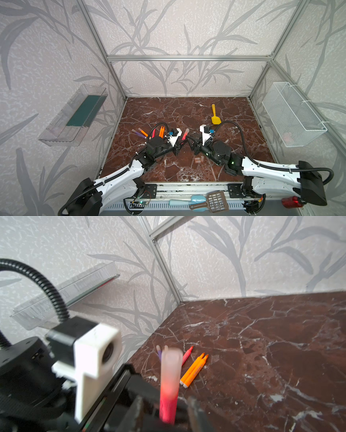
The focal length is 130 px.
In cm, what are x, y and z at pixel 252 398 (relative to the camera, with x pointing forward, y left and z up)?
(30.8, -17.4, -15.3)

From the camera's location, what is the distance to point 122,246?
2.110 feet

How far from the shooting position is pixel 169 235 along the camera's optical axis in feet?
2.212

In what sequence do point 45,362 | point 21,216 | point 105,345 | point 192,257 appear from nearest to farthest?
1. point 105,345
2. point 45,362
3. point 21,216
4. point 192,257

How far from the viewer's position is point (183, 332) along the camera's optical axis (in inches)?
23.82

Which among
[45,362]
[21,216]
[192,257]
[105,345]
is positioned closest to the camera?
[105,345]

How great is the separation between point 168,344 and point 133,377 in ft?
1.442

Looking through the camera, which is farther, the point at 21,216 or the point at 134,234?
the point at 134,234

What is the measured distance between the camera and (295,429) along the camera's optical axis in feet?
0.814

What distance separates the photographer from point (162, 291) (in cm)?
82.7

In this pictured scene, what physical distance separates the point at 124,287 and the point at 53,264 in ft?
0.928

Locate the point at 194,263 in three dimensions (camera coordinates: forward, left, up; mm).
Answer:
(691, -105, 287)

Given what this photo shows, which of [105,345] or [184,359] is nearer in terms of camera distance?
[105,345]

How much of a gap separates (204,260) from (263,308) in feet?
1.064

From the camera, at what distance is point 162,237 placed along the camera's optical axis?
0.702 m

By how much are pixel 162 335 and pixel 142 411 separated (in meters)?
0.581

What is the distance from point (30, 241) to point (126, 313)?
41.6 cm

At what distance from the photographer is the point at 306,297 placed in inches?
17.98

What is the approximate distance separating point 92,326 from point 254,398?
0.349 m

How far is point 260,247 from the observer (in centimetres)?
49.9

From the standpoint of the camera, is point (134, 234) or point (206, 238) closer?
point (206, 238)

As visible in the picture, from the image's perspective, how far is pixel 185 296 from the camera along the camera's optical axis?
871mm

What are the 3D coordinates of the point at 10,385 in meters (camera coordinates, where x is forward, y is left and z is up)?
(0.112, 0.151, -0.054)
